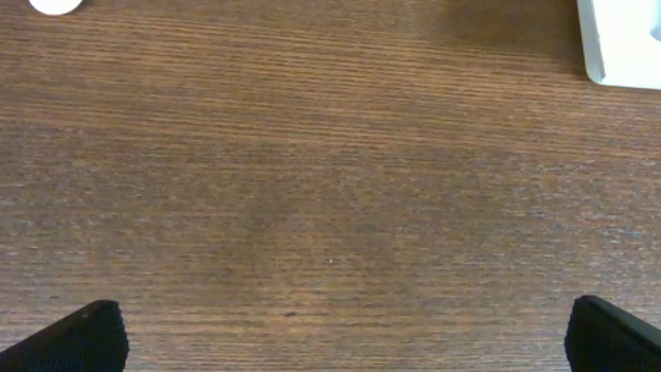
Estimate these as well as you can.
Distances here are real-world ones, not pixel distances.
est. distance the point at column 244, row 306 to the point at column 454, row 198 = 8.8 cm
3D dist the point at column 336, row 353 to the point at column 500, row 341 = 6.0 cm
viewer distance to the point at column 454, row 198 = 18.1 cm
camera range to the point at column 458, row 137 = 18.7 cm
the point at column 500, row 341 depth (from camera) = 17.0 cm
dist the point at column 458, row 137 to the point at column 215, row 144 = 9.7 cm
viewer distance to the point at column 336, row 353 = 16.7 cm
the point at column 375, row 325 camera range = 17.0 cm
